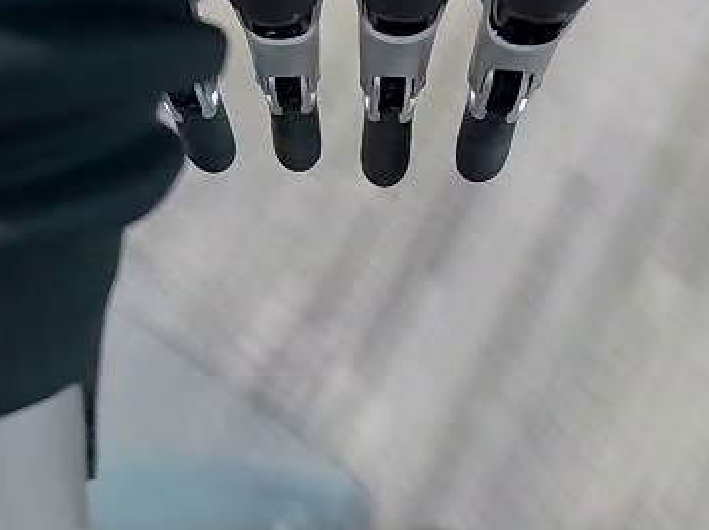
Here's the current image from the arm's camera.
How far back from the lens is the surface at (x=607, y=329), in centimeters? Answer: Close to 60.4cm.
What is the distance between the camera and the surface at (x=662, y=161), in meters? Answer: Around 0.647m.
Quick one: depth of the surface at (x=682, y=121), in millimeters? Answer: It's about 655mm away.
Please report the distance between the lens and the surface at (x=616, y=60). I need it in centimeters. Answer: Its depth is about 69.9cm.
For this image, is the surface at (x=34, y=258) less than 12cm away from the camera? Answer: yes
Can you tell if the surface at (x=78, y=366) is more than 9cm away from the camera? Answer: no
